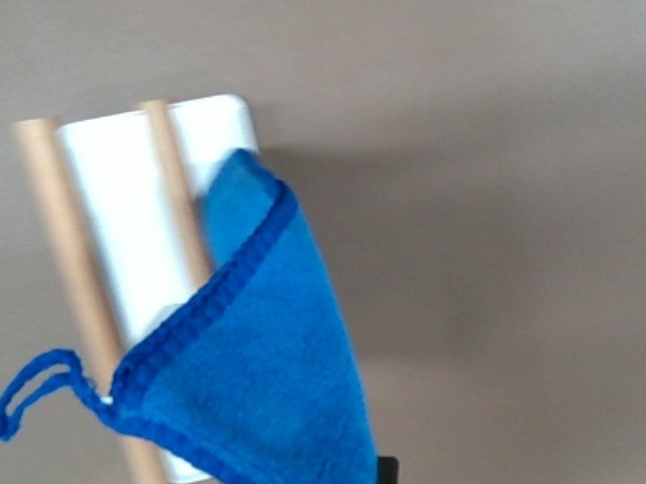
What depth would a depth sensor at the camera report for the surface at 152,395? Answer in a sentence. Relative to the camera, the surface at 152,395 sits at a depth of 13.8 cm.
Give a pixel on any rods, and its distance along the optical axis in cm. 58,243, 38.8 cm
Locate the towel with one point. 258,372
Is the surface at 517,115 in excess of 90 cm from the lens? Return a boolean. False
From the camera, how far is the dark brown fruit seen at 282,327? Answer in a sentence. This image doesn't seem to have a dark brown fruit in it.
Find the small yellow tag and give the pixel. There isn't a small yellow tag in this view.
